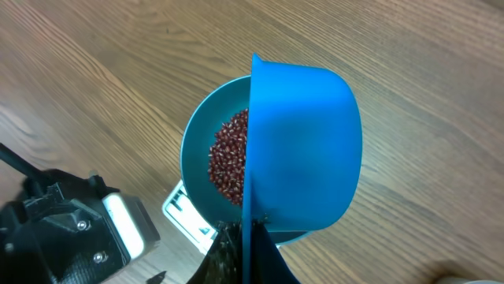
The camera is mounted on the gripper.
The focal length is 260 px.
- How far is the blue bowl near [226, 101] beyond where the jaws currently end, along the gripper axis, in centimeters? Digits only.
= 20.8
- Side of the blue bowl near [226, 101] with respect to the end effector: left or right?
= left
